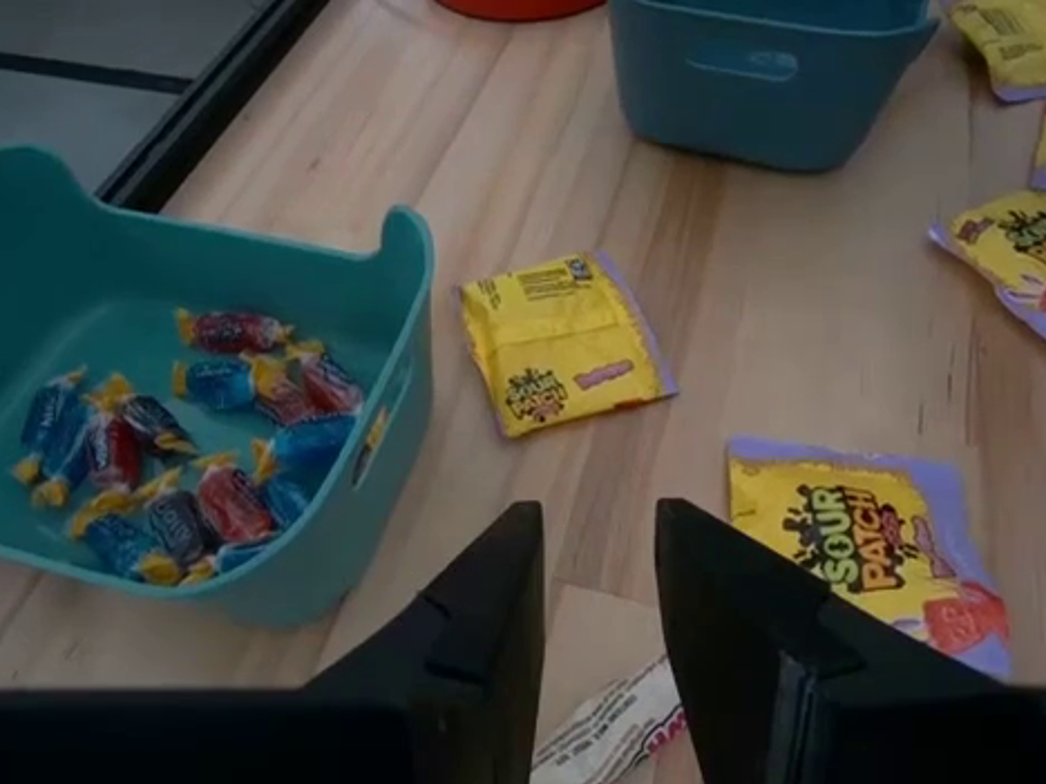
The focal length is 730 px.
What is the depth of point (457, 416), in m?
0.288
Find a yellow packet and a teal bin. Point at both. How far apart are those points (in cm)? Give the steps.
Yellow packet: at (559, 336), depth ~ 29.4 cm
Teal bin: at (758, 79), depth ~ 30.6 cm
Difference in the image plane ~ 14.0 cm
Depth difference = 30.6 - 29.4 = 1.2 cm
Straight-line distance = sqrt(difference in the image plane**2 + depth difference**2) = sqrt(14.0**2 + 1.2**2) = 14.1 cm
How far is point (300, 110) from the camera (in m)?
0.409
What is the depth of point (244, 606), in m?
0.202
